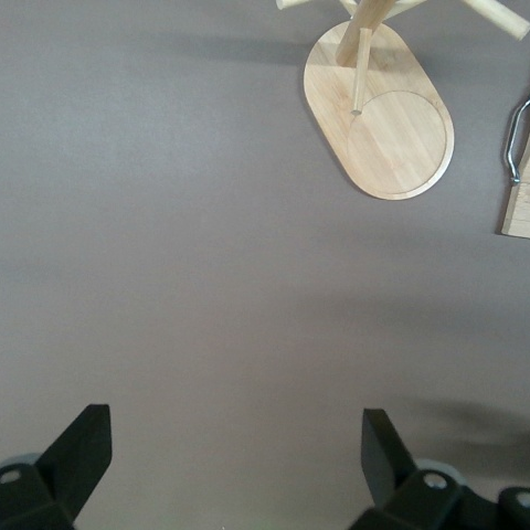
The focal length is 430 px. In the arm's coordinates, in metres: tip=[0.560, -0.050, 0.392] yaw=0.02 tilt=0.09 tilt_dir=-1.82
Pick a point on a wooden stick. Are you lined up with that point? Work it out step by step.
Wooden stick: pixel (509, 21)
Where the gripper would land: (263, 264)
Error right in the picture ≈ 0.154 m
Error up in the picture ≈ 0.186 m
Picture right, in the arm's axes = (cos(yaw), sin(yaw)) = (cos(0.02), sin(0.02)) = (1.000, 0.020)
Picture up, in the arm's axes = (-sin(yaw), cos(yaw)) = (-0.020, 1.000)
Move = error right × picture right + error up × picture up = 0.154 × (1.000, 0.020) + 0.186 × (-0.020, 1.000) = (0.150, 0.189) m
Target = tip + move = (0.560, -0.050) + (0.150, 0.189) = (0.710, 0.139) m
Distance to move = √(0.150² + 0.189²) = 0.241 m
Lined up (within 0.02 m)? 0.241 ≥ 0.02, so no
